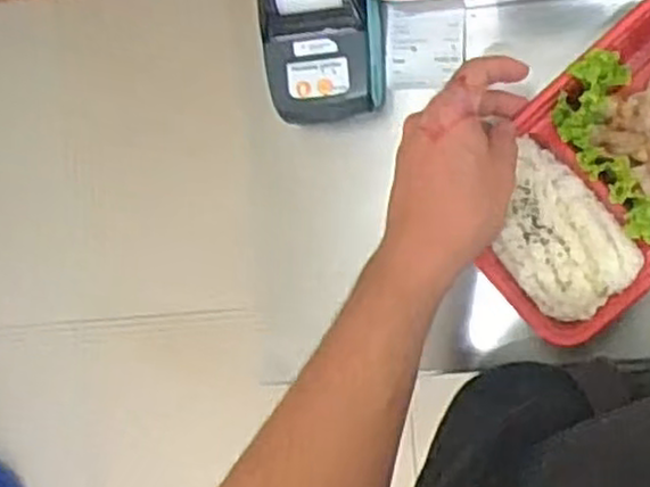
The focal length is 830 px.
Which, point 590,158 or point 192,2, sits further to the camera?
point 192,2

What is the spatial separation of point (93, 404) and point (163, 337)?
16.1 centimetres

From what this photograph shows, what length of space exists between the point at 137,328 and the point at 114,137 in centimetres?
39.3

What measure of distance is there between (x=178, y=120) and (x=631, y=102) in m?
1.374

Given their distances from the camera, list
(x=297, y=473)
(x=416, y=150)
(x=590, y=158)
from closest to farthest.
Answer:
1. (x=297, y=473)
2. (x=416, y=150)
3. (x=590, y=158)

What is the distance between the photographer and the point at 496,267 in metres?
0.540

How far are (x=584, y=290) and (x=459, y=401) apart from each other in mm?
107

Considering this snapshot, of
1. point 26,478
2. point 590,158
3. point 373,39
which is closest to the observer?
point 590,158

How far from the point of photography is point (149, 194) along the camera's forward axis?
1.787 meters

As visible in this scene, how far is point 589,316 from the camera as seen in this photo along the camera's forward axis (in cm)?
51.9

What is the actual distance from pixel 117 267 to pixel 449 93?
1.391 metres

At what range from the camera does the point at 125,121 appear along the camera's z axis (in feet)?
5.679

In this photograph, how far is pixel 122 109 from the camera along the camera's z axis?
1721mm

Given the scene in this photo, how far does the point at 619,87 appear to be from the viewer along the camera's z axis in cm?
52.6

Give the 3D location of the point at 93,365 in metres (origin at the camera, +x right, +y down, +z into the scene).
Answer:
(-0.402, 0.215, 1.582)

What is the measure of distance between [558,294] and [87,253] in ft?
4.413

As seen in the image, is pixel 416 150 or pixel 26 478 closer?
pixel 416 150

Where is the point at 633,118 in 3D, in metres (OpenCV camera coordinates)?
(0.202, -0.081, 0.518)

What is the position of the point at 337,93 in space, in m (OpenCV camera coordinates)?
(0.010, -0.101, 0.564)

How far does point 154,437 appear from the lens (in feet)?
5.177

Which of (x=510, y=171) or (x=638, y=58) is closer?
(x=510, y=171)

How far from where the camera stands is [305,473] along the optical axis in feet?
1.271

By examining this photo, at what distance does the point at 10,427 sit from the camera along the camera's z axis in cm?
154.6
